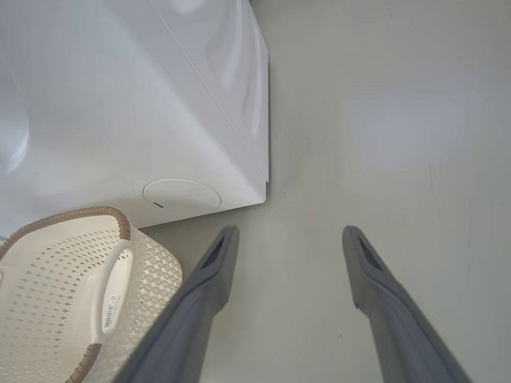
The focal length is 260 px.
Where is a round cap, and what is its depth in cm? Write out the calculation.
Location: (182, 194)
Edge pixels: (146, 185), (217, 207)
Apparent size = sqrt((217 - 146)^2 + (207 - 185)^2) = 74 px
True size: about 10.5 cm
Distance = focal length * true size / apparent size = 260 * 10.5 / 74 = 36.9 cm
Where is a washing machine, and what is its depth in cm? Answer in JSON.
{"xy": [101, 106], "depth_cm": 23.0}
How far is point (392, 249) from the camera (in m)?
0.329
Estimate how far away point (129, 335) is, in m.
0.279
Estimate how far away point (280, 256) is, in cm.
37.5
